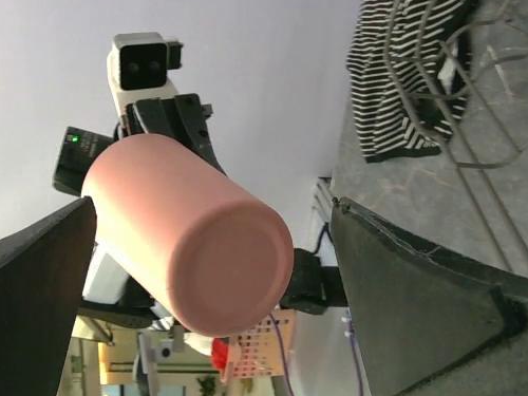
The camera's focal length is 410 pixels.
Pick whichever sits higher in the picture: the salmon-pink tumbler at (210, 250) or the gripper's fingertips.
the gripper's fingertips
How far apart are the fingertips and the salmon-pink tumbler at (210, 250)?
2.5 centimeters
